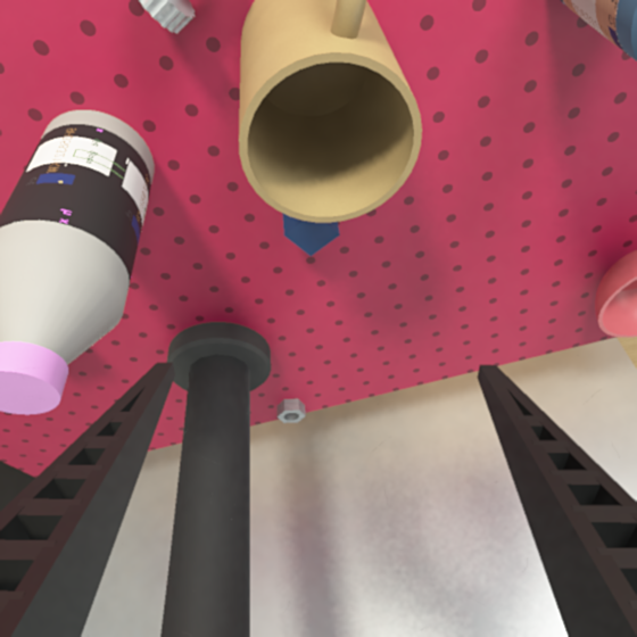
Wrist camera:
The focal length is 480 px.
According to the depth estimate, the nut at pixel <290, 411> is 49.5 centimeters from the camera.
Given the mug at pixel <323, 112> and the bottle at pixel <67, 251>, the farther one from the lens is the mug.
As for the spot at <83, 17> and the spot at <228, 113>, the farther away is the spot at <228, 113>.
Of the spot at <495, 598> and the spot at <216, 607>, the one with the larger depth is the spot at <495, 598>.
